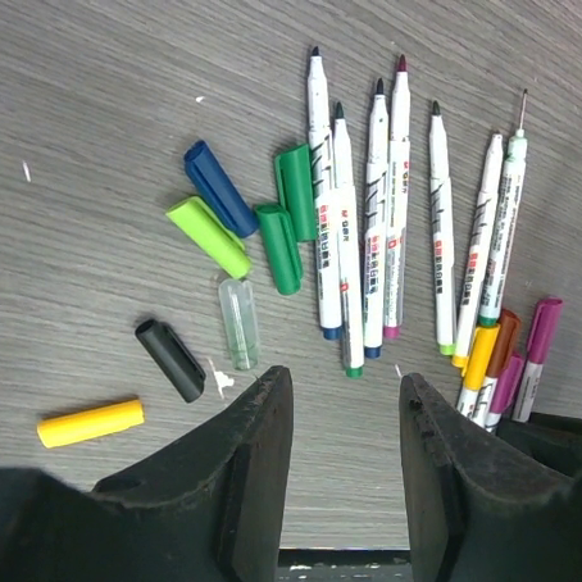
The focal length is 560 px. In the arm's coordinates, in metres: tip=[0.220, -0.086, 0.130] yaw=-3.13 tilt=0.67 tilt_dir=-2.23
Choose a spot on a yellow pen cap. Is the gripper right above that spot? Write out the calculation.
Yellow pen cap: pixel (90, 423)
Going straight down, the gripper lands at: (235, 272)
Gap right in the picture ≈ -0.068 m
Gap up in the picture ≈ -0.059 m
Picture right, in the arm's axes = (cos(yaw), sin(yaw)) = (cos(-3.13), sin(-3.13)) = (-1.000, -0.012)
Picture up, in the arm's axes = (-sin(yaw), cos(yaw)) = (0.012, -1.000)
Move = gap right × picture right + gap up × picture up = -0.068 × (-1.000, -0.012) + (-0.059) × (0.012, -1.000) = (0.067, 0.060) m
New position = tip + move = (0.220, -0.086) + (0.067, 0.060) = (0.287, -0.026) m
Length of the move = √(0.067² + 0.060²) = 0.090 m
Lined up (within 0.02 m)? 0.090 ≥ 0.02, so no
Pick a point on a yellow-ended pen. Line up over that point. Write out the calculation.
Yellow-ended pen: pixel (486, 333)
Going straight down, the gripper lands at: (235, 272)
Gap right in the picture ≈ 0.140 m
Gap up in the picture ≈ -0.055 m
Picture right, in the arm's axes = (cos(yaw), sin(yaw)) = (cos(-3.13), sin(-3.13)) = (-1.000, -0.012)
Picture up, in the arm's axes = (-sin(yaw), cos(yaw)) = (0.012, -1.000)
Move = gap right × picture right + gap up × picture up = 0.140 × (-1.000, -0.012) + (-0.055) × (0.012, -1.000) = (-0.141, 0.053) m
New position = tip + move = (0.220, -0.086) + (-0.141, 0.053) = (0.079, -0.033) m
Length of the move = √((-0.141)² + 0.053²) = 0.151 m
Already lined up (within 0.02 m)? 0.151 ≥ 0.02, so no
